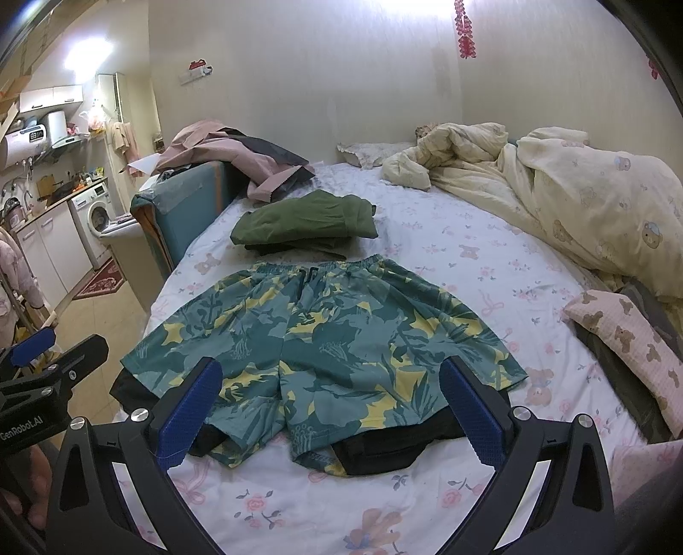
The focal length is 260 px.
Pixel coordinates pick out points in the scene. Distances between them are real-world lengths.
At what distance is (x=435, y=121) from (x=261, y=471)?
1.971 meters

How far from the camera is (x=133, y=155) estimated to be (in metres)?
2.117

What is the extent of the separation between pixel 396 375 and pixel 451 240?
409mm

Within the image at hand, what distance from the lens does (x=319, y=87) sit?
1306 millimetres

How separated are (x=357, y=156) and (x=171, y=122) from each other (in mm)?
1274

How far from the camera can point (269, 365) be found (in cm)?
33.7

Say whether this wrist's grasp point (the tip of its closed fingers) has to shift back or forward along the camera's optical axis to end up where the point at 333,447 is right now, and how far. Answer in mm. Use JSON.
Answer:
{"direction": "forward", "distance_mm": 111}

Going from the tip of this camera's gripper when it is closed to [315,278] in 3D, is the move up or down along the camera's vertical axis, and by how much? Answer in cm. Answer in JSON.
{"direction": "up", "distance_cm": 4.7}

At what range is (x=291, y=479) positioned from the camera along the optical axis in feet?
0.713

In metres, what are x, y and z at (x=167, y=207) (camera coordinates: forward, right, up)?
(0.525, -0.397, 0.186)

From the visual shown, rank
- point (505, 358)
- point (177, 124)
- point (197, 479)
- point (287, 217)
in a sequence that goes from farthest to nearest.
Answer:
point (177, 124) → point (287, 217) → point (505, 358) → point (197, 479)

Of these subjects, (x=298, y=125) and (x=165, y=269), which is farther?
(x=298, y=125)

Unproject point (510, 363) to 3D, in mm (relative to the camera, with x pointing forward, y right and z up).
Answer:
(287, 245, -108)

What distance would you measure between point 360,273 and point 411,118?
1.532 metres

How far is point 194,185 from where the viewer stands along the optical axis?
66.9 cm

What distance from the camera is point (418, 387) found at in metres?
0.295

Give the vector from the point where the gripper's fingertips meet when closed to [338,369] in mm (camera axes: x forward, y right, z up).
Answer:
(188, 7, -71)

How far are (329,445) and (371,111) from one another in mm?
1763

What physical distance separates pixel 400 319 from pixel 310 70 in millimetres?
1633

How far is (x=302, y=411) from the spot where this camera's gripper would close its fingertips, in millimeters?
176

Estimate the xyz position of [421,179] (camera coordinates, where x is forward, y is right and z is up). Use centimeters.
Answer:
(93.0, 35.0, 41.0)

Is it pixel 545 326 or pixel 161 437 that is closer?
pixel 161 437

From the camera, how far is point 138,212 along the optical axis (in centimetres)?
47.5

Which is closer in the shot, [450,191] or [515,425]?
[515,425]

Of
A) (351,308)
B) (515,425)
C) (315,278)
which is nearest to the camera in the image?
(515,425)

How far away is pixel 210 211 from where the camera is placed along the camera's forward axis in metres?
0.806

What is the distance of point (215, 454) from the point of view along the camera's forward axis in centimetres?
23.3
